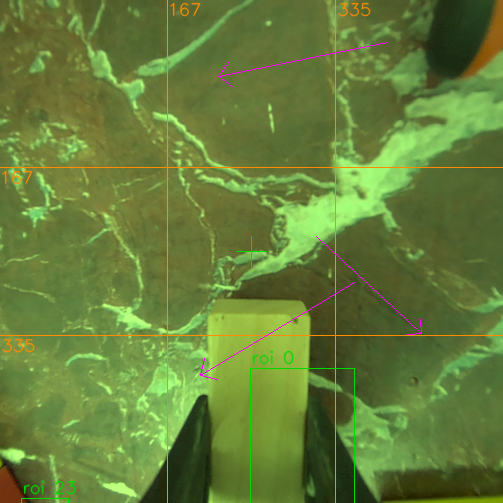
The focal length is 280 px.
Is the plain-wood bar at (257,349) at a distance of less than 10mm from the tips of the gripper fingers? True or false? False.
